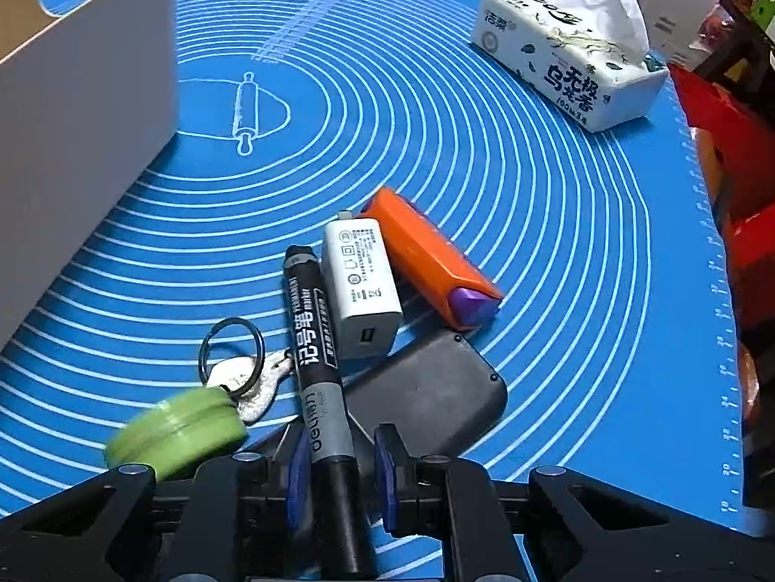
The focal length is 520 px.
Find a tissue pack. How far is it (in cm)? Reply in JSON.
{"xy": [543, 40], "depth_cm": 31.1}
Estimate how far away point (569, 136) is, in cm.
31.8
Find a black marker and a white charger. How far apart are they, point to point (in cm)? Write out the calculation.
Black marker: at (330, 452), depth ≈ 14.6 cm
White charger: at (365, 307), depth ≈ 18.8 cm
Offset across the image ≈ 4.4 cm
Depth offset = 18.8 − 14.6 = 4.2 cm
Straight-line distance = √(offset across the image² + depth offset²) = √(4.4² + 4.2²) = 6.1 cm
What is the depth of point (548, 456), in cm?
19.8
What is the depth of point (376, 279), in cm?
19.4
